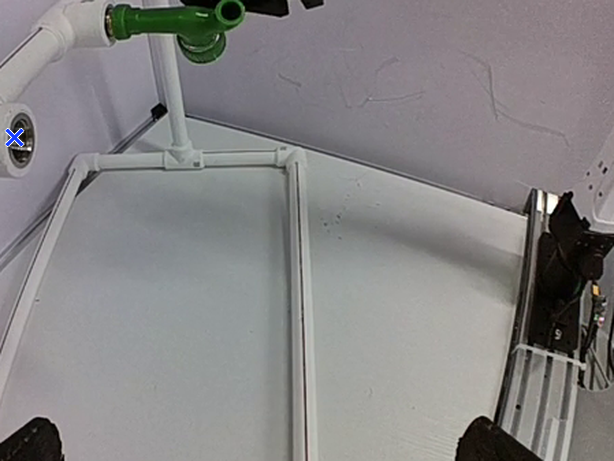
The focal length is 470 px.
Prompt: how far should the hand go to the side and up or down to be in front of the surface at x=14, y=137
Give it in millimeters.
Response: left by 121, up by 33

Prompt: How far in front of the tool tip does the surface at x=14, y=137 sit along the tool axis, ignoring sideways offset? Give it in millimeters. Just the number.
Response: 133

